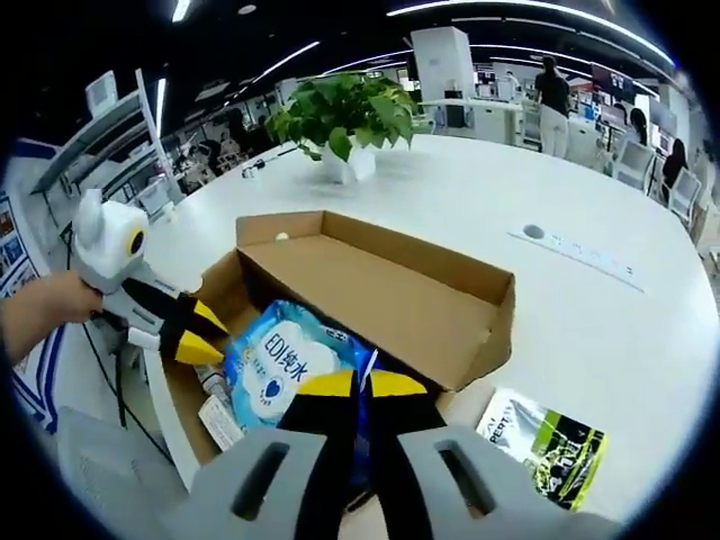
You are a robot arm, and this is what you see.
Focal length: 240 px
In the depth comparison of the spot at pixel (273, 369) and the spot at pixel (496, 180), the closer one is the spot at pixel (273, 369).
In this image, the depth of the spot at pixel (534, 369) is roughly 17.4 cm.
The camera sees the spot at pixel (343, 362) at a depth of 13.8 cm.
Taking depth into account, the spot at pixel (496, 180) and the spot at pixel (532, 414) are 50.4 cm apart.
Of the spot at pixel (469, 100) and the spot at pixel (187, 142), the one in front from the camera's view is the spot at pixel (469, 100).
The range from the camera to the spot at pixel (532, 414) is 14.2 cm.
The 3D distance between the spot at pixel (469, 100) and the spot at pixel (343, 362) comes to 356.2 cm.
